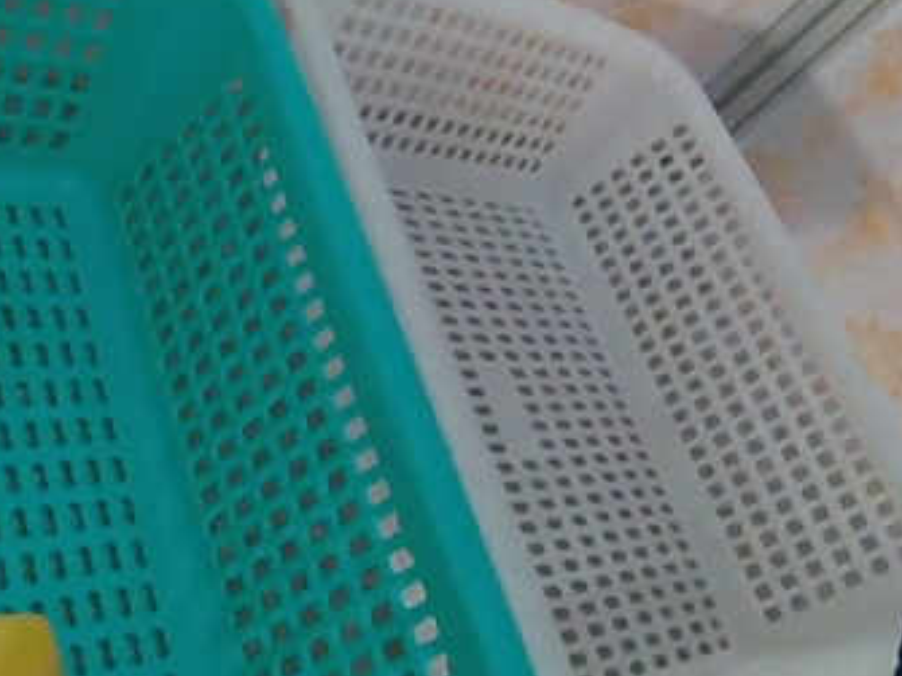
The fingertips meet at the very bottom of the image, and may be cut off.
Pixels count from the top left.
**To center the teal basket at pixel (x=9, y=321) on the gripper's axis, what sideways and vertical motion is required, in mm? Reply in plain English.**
In gripper coordinates, pointing the fingers straight at the teal basket at pixel (x=9, y=321) calls for a shift of 165 mm left and 106 mm down.

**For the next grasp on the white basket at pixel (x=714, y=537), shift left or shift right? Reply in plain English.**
Horizontally, the white basket at pixel (x=714, y=537) is offset from the gripper to the right.

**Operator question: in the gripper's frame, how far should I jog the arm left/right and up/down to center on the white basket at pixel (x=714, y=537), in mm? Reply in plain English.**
The alignment correction needed for the white basket at pixel (x=714, y=537) in the gripper's frame is 114 mm right and 269 mm down.

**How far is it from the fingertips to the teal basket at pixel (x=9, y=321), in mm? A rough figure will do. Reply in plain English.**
The gap from the gripper tips to the teal basket at pixel (x=9, y=321) is around 321 mm.

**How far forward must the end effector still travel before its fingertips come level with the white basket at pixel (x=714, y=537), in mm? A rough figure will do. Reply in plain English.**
Moving straight along its axis, the tool tip reaches the level of the white basket at pixel (x=714, y=537) after 338 mm.

